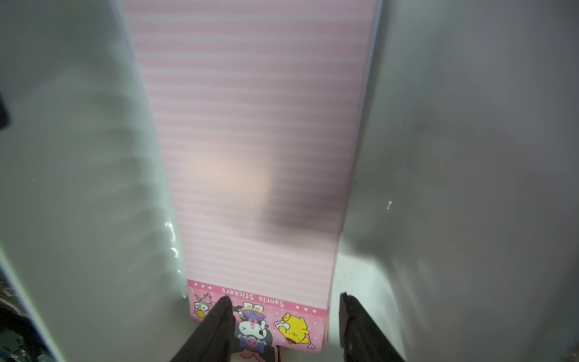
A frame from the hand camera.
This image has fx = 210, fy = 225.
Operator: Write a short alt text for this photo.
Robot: A pink striped item with cartoon characters along one end lies in a pale container, near two dark gripper fingers.
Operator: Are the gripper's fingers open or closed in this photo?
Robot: Open, with a gap between them
Operator: the depth at the stickers seen at [257, 157]? Use a full sentence.
Robot: The camera is separated from the stickers seen at [257, 157] by 10.0cm.
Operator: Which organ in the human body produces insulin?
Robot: The pancreas
Operator: The point at [185, 284] and the point at [83, 134]: which one is nearer to the camera? Use a full sentence.
Robot: Of the point at [185, 284] and the point at [83, 134], the shallower in depth is the point at [83, 134].
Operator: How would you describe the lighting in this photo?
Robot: Dim, with a soft glare and shadows
